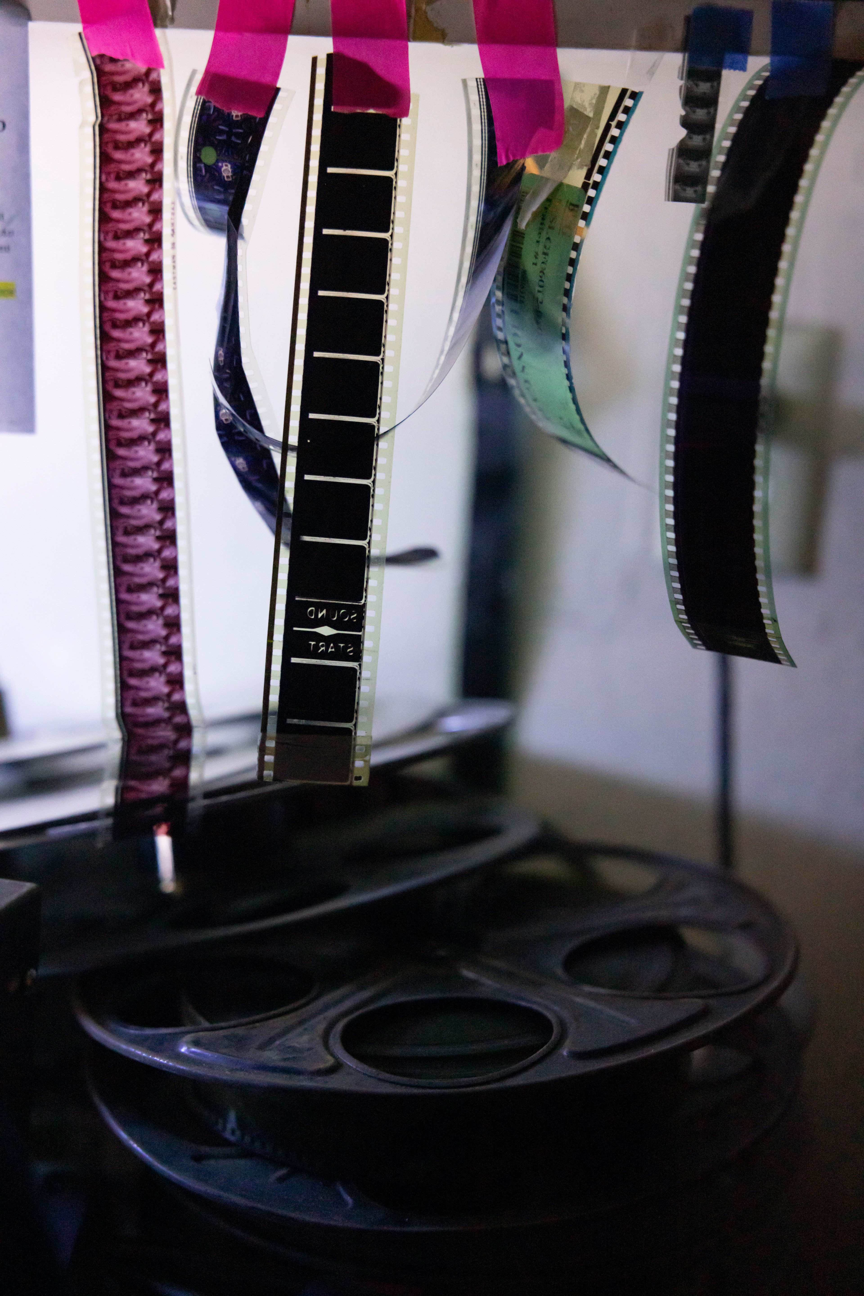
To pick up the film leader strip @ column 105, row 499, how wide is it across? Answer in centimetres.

Looks like 3.2 centimetres.

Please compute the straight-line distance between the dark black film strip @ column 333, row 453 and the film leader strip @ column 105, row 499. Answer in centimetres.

9.3 centimetres

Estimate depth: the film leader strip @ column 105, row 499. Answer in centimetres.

Estimated at 43.9 centimetres.

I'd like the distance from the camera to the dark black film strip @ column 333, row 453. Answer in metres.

Looks like 0.396 metres.

